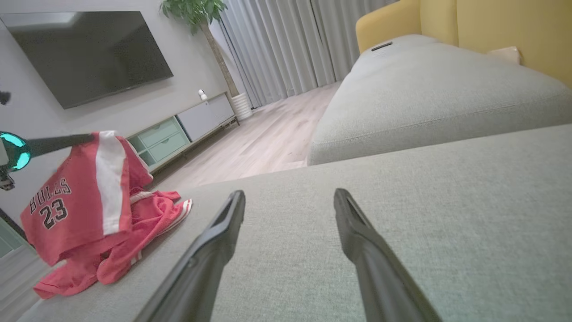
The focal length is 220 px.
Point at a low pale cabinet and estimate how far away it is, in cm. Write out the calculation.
Location: (188, 129)
Edges: (175, 115), (191, 145)
Span in the image = sqrt((191 - 175)^2 + (145 - 115)^2) = 34 px
True span ≈ 34.7 cm
Depth = focal length * true span / span in the image = 220 * 34.7 / 34 = 224.5 cm
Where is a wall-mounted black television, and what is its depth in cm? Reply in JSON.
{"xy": [85, 53], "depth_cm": 183.7}
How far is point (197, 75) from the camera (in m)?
3.056
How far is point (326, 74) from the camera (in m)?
3.478
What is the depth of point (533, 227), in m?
0.145
